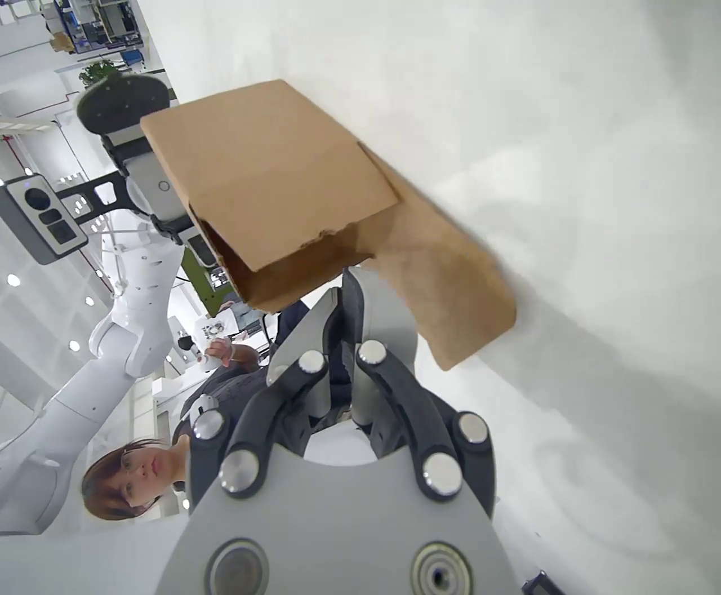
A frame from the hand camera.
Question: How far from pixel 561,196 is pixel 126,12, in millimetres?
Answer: 6232

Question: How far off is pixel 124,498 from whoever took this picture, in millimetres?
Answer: 620

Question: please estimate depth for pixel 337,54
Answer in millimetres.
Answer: 104

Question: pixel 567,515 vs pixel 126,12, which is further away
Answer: pixel 126,12

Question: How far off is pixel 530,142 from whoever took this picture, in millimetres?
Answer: 63

